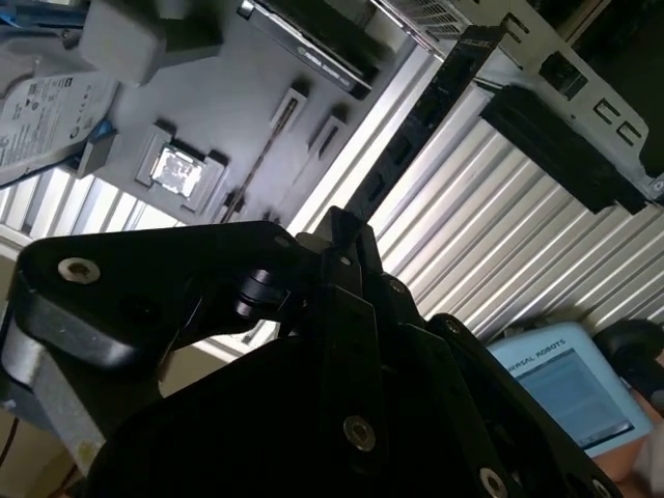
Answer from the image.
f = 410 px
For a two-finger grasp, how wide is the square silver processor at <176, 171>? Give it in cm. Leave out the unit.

3.6

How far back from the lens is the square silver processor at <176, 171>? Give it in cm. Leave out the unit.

33.1

